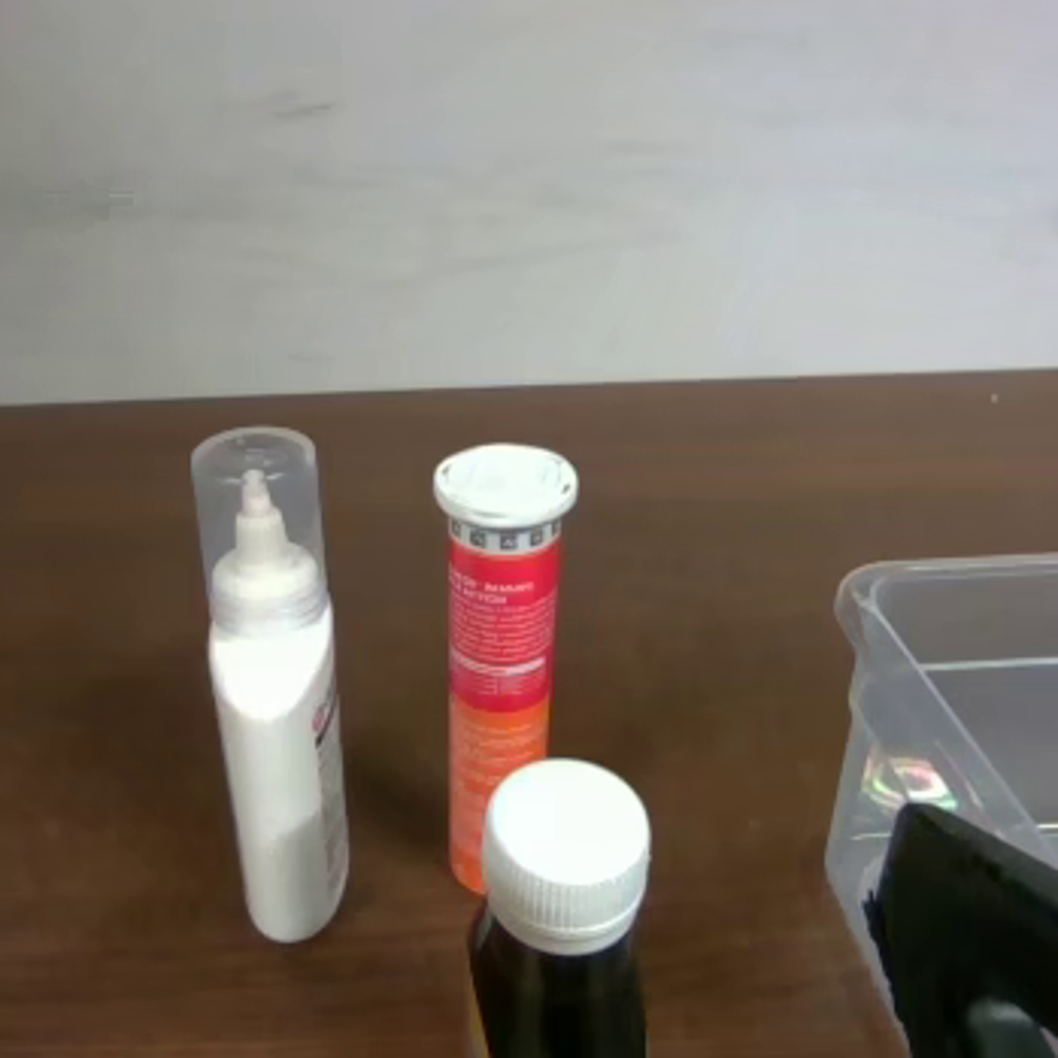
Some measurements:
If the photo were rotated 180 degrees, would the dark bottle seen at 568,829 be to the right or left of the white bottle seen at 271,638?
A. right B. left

B. left

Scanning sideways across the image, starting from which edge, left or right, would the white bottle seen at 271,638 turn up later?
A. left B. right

B. right

